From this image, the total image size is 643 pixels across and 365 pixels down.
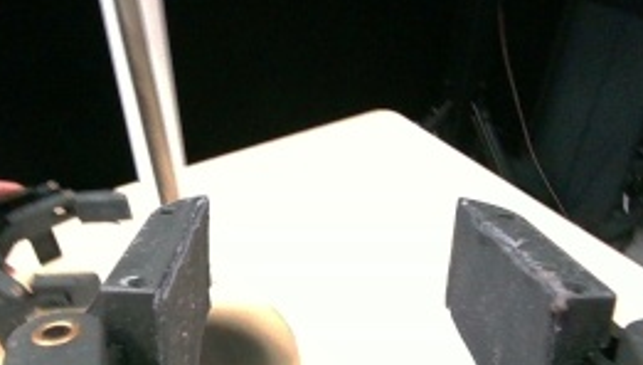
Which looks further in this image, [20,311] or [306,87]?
[306,87]

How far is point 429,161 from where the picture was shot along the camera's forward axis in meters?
0.617

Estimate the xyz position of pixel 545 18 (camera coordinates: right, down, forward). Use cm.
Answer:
(51.2, -37.6, 128.4)

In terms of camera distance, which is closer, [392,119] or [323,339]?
[323,339]

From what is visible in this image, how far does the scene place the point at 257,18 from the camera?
3.434 ft

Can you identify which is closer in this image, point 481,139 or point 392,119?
point 392,119

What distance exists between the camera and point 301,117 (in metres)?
1.224

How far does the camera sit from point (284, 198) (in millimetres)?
558

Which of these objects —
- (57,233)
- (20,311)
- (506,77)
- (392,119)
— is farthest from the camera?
(506,77)

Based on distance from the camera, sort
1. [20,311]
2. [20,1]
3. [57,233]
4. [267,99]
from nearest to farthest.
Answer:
[20,311] < [57,233] < [20,1] < [267,99]

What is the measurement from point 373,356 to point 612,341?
0.343m

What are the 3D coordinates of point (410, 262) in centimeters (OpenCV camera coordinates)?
(7.7, 7.1, 48.1)

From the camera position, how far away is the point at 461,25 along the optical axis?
1330mm

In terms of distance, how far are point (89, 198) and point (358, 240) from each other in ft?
0.798

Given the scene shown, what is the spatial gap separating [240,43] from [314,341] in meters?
0.782

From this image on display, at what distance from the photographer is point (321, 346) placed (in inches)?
15.37

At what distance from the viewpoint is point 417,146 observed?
644mm

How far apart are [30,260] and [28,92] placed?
56.2cm

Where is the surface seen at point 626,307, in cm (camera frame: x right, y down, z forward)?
(24.2, 10.0, 44.3)

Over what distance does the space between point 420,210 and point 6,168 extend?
0.802 m

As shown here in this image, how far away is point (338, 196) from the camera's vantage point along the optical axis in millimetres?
562

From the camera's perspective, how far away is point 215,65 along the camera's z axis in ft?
3.427

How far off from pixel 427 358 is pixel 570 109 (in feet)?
3.675
